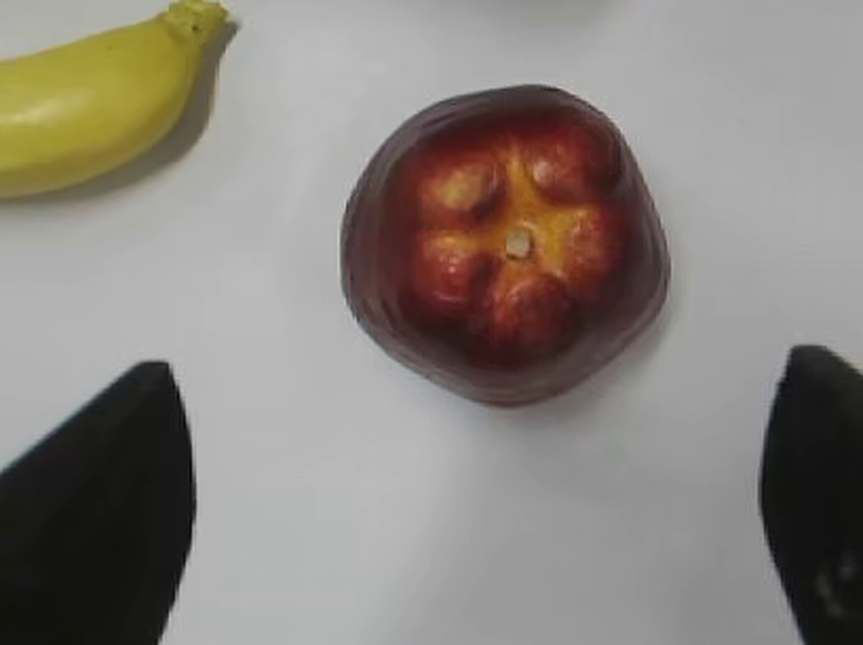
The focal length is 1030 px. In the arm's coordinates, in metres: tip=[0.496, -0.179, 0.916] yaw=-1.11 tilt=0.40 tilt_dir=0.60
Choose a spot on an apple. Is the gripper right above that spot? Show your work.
Apple: pixel (505, 247)
Spot straight below the gripper: (497, 359)
Error right in the image ≈ 0.001 m
Error up in the image ≈ 0.020 m
Image right, in the arm's axes = (cos(yaw), sin(yaw)) = (cos(-1.11), sin(-1.11)) = (0.445, -0.896)
Image up, in the arm's axes = (-sin(yaw), cos(yaw)) = (0.896, 0.445)
Move = error right × image right + error up × image up = 0.001 × (0.445, -0.896) + 0.020 × (0.896, 0.445) = (0.018, 0.008) m
Goal = tip + move = (0.496, -0.179) + (0.018, 0.008) = (0.514, -0.171) m
Distance to move = √(0.018² + 0.008²) = 0.01970 m
Lined up (within 0.02 m)? 0.01970 < 0.02, so yes
